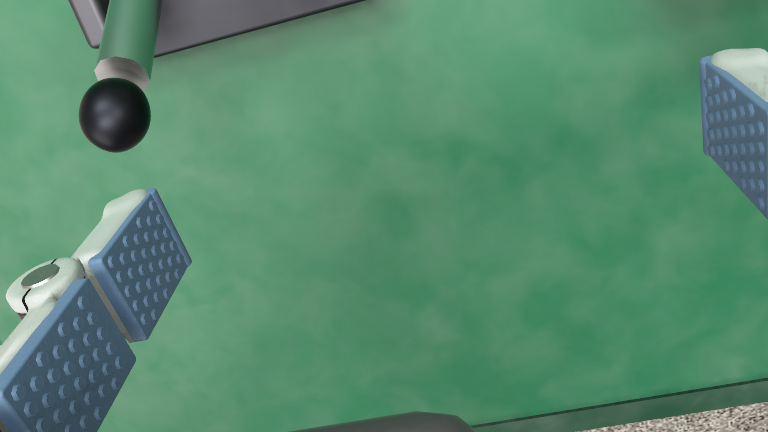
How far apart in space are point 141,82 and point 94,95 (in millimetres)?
25

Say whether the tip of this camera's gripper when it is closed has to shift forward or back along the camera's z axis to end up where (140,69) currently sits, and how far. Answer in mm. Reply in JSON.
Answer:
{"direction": "forward", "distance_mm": 61}

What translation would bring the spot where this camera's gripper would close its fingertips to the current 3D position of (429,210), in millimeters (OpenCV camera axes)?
(21, 7, 280)

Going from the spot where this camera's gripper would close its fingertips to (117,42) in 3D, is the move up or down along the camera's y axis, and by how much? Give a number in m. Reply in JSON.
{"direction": "up", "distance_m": 0.047}

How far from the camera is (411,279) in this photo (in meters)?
0.476

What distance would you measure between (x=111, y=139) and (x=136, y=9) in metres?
0.056

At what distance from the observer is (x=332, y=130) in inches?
16.94

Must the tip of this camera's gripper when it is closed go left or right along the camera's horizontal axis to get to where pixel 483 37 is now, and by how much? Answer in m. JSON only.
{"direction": "right", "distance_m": 0.049}

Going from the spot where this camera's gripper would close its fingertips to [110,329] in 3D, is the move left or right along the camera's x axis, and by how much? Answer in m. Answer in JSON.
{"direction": "left", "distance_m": 0.068}

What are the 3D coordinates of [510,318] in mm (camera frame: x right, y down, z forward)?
(90, 73, 486)

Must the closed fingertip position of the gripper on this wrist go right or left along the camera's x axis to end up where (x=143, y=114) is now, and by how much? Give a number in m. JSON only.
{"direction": "left", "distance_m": 0.086}

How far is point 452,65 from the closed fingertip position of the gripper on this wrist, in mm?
251

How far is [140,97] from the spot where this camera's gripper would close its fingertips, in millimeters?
104

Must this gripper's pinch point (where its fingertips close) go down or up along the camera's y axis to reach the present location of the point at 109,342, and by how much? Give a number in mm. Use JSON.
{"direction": "down", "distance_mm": 38}

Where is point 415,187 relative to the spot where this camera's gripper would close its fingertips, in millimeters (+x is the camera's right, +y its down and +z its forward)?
(11, -7, 273)

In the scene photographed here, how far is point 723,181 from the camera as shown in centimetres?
43.1

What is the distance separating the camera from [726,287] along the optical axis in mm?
466

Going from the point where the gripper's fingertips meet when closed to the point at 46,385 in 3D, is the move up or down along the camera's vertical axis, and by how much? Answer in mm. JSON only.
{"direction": "down", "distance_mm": 43}

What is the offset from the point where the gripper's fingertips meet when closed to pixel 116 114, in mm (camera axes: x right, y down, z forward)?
(-92, -21, 42)
